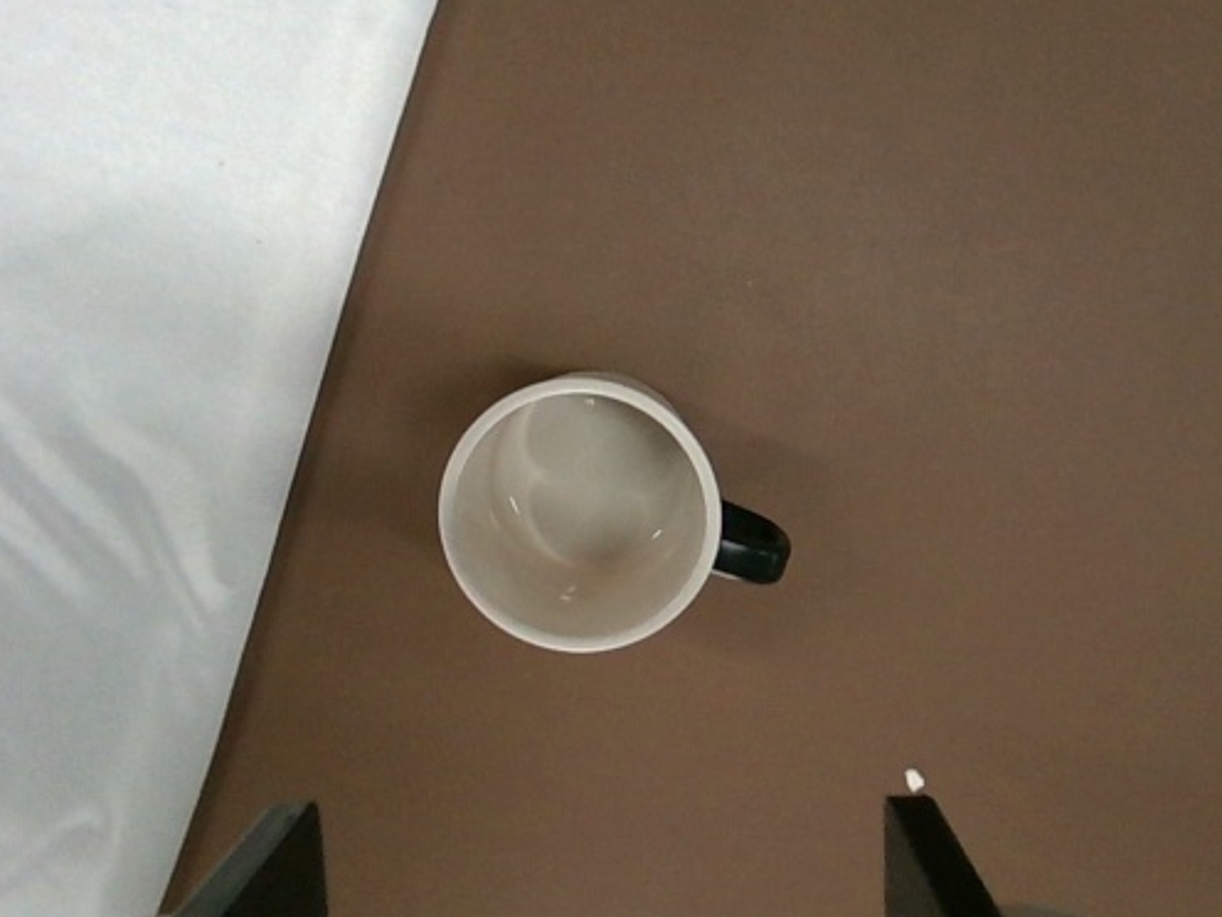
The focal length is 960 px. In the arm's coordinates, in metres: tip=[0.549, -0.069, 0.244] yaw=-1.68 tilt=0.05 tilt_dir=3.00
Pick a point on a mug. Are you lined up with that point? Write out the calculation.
Mug: at (577, 518)
Where the gripper would land: (638, 510)
Gap right in the image ≈ -0.026 m
Gap up in the image ≈ -0.003 m
Image right, in the arm's axes = (cos(yaw), sin(yaw)) = (cos(-1.68), sin(-1.68)) = (-0.109, -0.994)
Image up, in the arm's axes = (-sin(yaw), cos(yaw)) = (0.994, -0.109)
Move = gap right × image right + gap up × image up = -0.026 × (-0.109, -0.994) + (-0.003) × (0.994, -0.109) = (0.000, 0.026) m
Goal = tip + move = (0.549, -0.069) + (0.000, 0.026) = (0.549, -0.043) m
Distance to move = √(0.000² + 0.026²) = 0.026 m
Lined up (within 0.02 m)? 0.026 ≥ 0.02, so no
